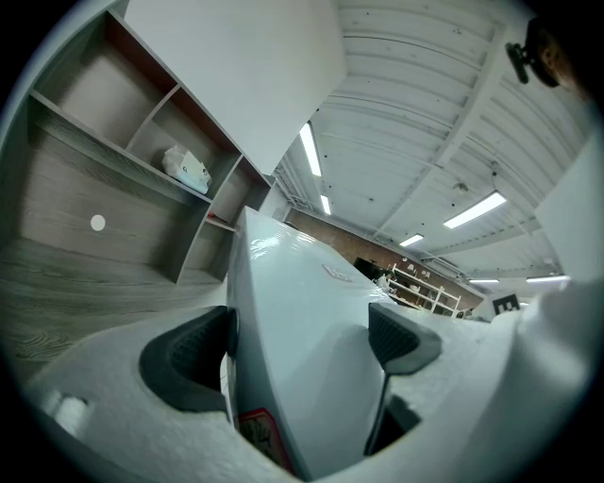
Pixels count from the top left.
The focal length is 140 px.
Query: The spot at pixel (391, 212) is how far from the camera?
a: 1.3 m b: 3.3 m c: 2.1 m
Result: b
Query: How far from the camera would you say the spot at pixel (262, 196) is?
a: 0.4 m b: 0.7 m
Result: b
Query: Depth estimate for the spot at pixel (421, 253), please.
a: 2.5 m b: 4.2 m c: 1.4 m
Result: b
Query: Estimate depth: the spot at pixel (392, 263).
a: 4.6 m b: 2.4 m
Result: a
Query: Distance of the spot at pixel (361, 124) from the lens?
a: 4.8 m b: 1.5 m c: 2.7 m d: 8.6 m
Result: b
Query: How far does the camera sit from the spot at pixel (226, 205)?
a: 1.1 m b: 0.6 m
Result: b
